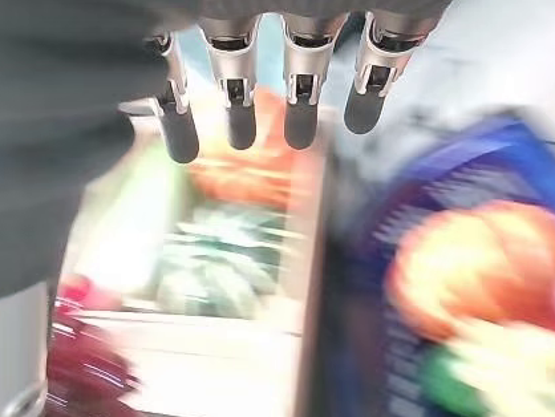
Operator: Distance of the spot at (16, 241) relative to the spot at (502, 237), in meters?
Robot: roughly 0.534 m
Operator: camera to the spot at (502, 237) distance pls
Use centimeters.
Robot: 49.9 cm.
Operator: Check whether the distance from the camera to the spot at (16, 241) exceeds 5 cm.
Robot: Yep
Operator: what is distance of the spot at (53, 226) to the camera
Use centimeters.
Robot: Around 6.5 cm.
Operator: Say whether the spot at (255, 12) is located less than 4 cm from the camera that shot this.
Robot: Nope
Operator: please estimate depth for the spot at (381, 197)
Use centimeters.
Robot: Approximately 61.6 cm.
